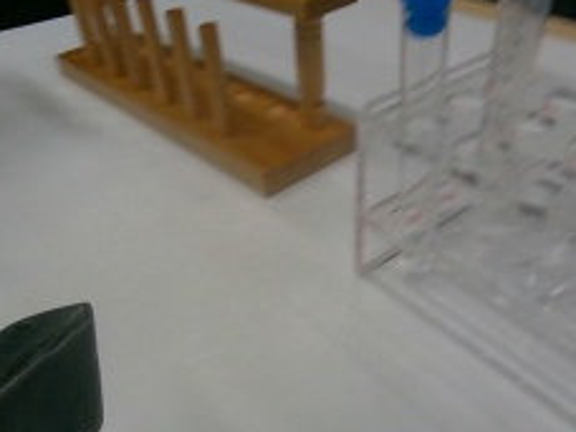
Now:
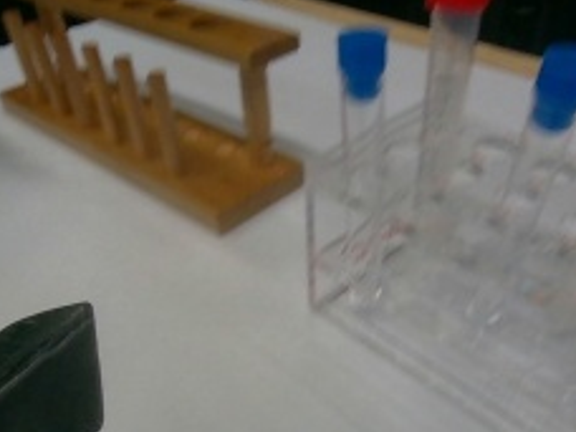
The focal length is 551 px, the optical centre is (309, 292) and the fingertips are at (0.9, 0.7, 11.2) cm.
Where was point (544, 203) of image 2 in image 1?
out of view
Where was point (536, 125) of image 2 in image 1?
out of view
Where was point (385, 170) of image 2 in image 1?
[445, 121]
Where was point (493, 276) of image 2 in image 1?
[564, 239]
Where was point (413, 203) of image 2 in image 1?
[475, 161]
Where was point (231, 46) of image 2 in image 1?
out of view
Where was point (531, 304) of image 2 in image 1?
out of view
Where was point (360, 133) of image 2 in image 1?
[419, 81]
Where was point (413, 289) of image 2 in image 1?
[470, 254]
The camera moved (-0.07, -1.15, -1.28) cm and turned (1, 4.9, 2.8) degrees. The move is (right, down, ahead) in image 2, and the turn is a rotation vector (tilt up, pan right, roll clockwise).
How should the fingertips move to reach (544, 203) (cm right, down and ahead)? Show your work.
In image 1: out of view, so can't triangulate
Depth ≈ 18.2 cm
Right of the camera = (x − centre x) × depth / focal length = (544 − 309) × 18.2 / 551 = 7.8 cm
Down from the camera = (y − centre y) × depth / focal length = (203 − 292) × 18.2 / 551 = -2.9 cm
From the fingertips = (right, down, depth) − fingertips = (7.8, -2.9, 18.2) − (0.9, 0.7, 11.2) = (6.9, -3.6, 7.0) cm
Would the fingertips close on that exact spot? no
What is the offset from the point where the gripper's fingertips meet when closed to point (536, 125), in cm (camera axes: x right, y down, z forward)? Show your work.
In image 1: out of view, so can't triangulate
Depth ≈ 16.1 cm
Right of the camera = (x − centre x) × depth / focal length = (536 − 309) × 16.1 / 551 = 6.6 cm
Down from the camera = (y − centre y) × depth / focal length = (125 − 292) × 16.1 / 551 = -4.9 cm
From the fingertips = (right, down, depth) − fingertips = (6.6, -4.9, 16.1) − (0.9, 0.7, 11.2) = (5.7, -5.6, 4.9) cm
Would the fingertips close on that exact spot? no
